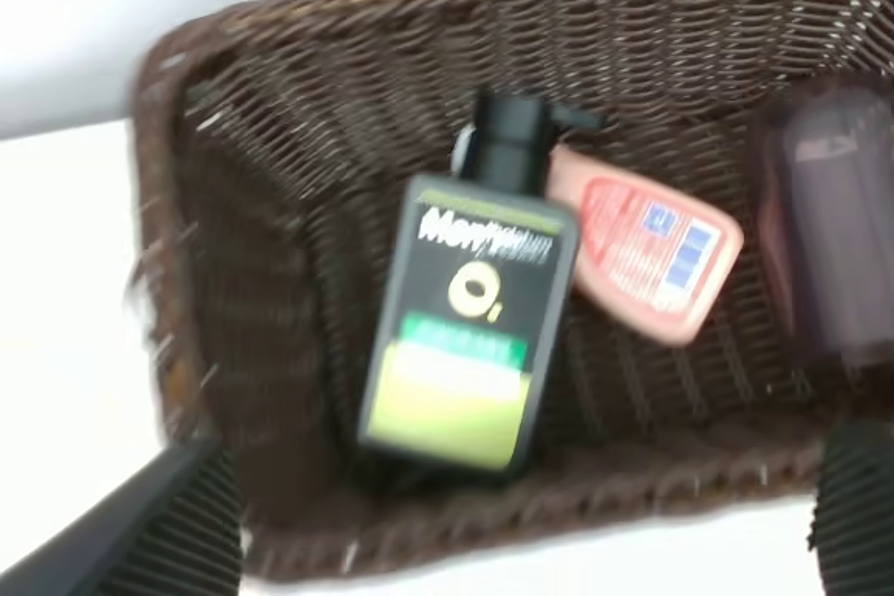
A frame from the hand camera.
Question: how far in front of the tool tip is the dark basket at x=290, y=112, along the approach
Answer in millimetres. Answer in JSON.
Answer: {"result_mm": 247}

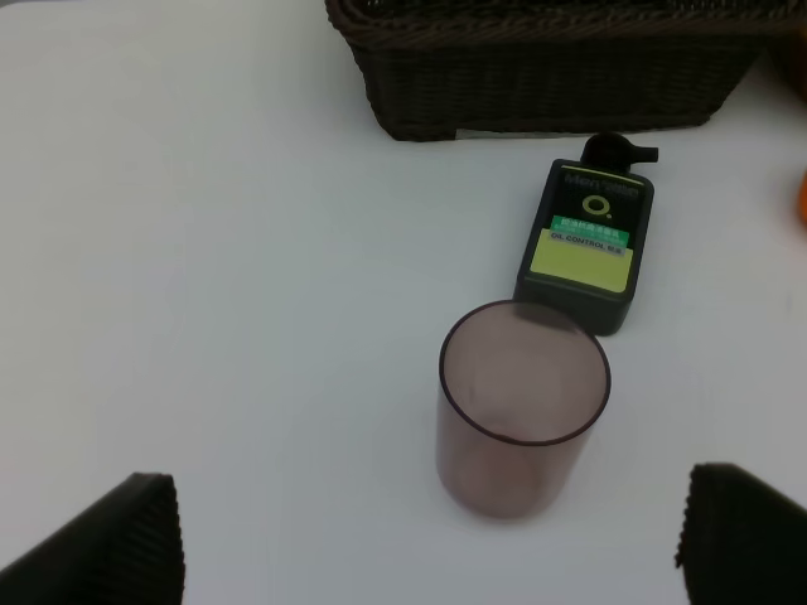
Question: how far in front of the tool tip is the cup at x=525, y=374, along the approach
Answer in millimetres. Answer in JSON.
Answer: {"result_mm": 217}

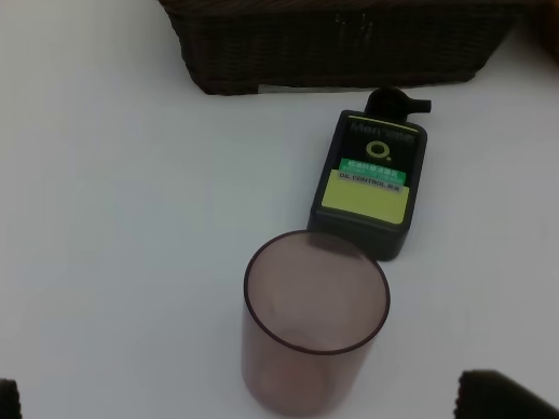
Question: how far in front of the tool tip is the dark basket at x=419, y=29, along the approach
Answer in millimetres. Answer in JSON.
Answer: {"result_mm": 405}

